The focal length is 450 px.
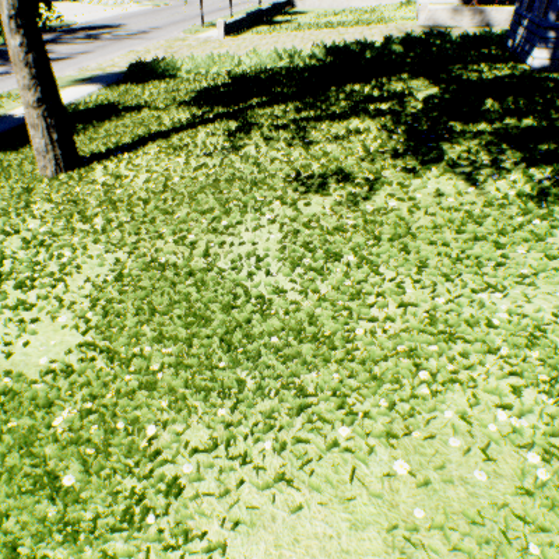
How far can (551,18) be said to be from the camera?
11444 mm

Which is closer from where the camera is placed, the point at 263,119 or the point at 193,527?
the point at 193,527

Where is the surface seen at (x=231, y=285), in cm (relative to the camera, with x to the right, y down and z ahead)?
(-54, 6, 488)

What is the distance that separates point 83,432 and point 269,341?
1.71m

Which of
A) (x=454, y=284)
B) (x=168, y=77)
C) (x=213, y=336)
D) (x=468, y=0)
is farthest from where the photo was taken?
(x=468, y=0)

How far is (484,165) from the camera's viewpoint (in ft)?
23.3

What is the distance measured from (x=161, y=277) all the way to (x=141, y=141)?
5776 millimetres

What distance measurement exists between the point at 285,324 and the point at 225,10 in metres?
42.4

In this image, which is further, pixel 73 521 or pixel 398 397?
pixel 398 397

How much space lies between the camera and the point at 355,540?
279 centimetres

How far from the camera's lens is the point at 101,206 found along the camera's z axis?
6989 mm

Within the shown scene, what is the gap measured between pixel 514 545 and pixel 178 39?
91.9ft

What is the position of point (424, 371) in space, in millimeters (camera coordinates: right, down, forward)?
(1156, 731, 3724)

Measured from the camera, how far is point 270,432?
342 centimetres

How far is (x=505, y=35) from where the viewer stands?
15.6 m

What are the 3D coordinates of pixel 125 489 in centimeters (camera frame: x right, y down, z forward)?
(-106, 143, 306)

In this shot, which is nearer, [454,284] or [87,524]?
[87,524]

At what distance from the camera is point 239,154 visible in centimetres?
843

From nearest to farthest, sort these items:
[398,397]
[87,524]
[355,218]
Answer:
[87,524] < [398,397] < [355,218]

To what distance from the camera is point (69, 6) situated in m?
39.0

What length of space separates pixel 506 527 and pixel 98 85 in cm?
1768

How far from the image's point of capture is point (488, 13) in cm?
2213

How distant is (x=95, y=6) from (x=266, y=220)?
4575cm
